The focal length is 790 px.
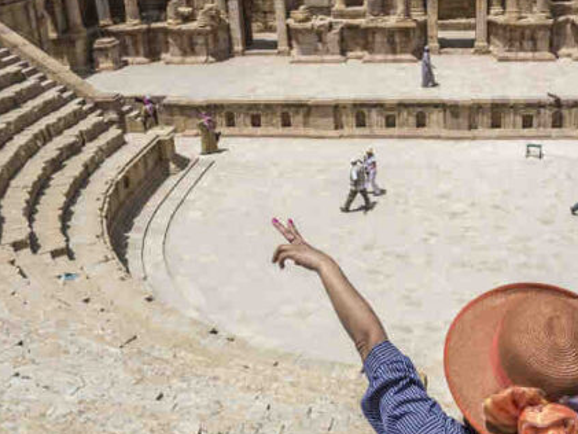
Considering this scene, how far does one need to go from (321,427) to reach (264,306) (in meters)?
5.31

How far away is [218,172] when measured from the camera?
55.5 ft

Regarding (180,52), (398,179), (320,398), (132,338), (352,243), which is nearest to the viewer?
(320,398)

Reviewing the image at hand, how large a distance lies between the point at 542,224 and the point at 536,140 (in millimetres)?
4917

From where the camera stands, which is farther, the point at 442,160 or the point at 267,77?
the point at 267,77

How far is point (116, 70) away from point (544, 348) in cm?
2389

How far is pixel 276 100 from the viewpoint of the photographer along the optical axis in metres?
19.0

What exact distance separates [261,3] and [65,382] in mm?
23826

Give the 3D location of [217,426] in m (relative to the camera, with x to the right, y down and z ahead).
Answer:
(-0.50, 1.51, 5.70)

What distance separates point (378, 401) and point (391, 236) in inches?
418

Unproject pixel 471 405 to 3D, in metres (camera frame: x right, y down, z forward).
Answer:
(0.53, 0.54, 2.19)

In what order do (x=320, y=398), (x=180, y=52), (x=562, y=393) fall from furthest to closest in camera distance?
(x=180, y=52), (x=320, y=398), (x=562, y=393)

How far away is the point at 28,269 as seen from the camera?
10801 millimetres

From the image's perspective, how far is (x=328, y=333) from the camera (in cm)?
1035

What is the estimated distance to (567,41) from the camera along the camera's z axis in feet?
73.7

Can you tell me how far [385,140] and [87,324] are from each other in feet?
35.7

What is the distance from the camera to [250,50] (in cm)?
2592

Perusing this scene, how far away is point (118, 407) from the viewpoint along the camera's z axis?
550 cm

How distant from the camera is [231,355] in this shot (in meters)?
8.81

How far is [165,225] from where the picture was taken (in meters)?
14.3

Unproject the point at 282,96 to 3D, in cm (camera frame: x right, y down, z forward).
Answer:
(-9, -290, 1962)

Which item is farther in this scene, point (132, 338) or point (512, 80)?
point (512, 80)
